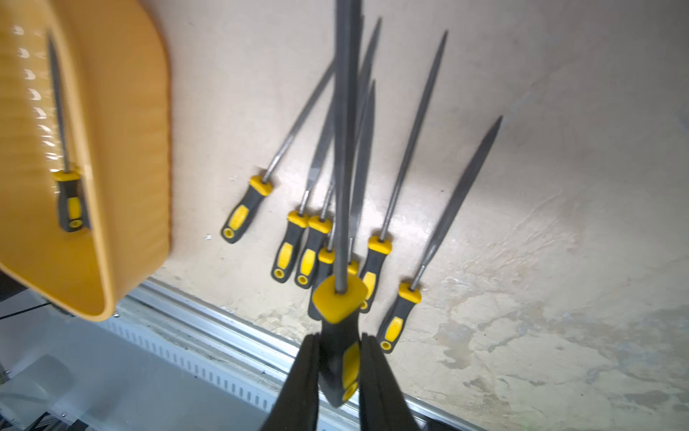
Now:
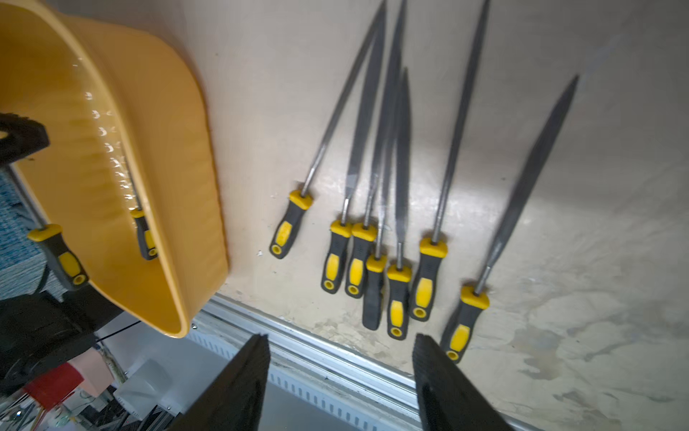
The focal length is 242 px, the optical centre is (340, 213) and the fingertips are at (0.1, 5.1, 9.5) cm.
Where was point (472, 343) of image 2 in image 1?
[403, 335]
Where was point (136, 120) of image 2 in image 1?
[87, 66]
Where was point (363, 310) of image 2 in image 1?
[310, 300]
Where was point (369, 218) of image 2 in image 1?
[326, 212]
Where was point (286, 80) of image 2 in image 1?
[261, 66]
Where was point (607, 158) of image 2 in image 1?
[515, 185]
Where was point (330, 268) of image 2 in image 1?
[282, 257]
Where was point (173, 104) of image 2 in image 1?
[134, 63]
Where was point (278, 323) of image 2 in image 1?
[218, 313]
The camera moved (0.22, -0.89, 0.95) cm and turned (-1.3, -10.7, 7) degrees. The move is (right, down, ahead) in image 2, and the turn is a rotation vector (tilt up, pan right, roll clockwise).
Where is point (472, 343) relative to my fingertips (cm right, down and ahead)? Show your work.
Match in image 1: (403, 335)
Lens distortion: small
Corrected for the turn = (403, 335) rotated by (1.3, 10.7, -7) degrees = (469, 325)
Parallax in y = 325 - 343 = -18 px
Pixels from centre = 325 - 213 = 112 px
Depth = (focal length * move down - pixels from centre * move ahead) / parallax = (242 * (-0.89) - 112 * 0.95) / (-18) = (-215.38 - 106.4) / (-18) = -321.78 / (-18) = 17.9 cm
Right of the camera ≈ 9.8 cm
Down from the camera ≈ 8.9 cm
From the fingertips = (right, down, depth) - fingertips = (9.8, 8.9, 17.9) - (0.1, 5.1, 9.5) = (9.7, 3.8, 8.4) cm
Between the fingers? no
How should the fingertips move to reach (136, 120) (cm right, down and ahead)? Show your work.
Match in image 1: (87, 66)
Lens distortion: small, but non-square pixels can throw off triangulation
Estimated depth ≈ 13.3 cm
Right of the camera ≈ -11.3 cm
Down from the camera ≈ -4.8 cm
From the fingertips = (right, down, depth) - fingertips = (-11.3, -4.8, 13.3) - (0.1, 5.1, 9.5) = (-11.4, -9.9, 3.8) cm
Between the fingers? no
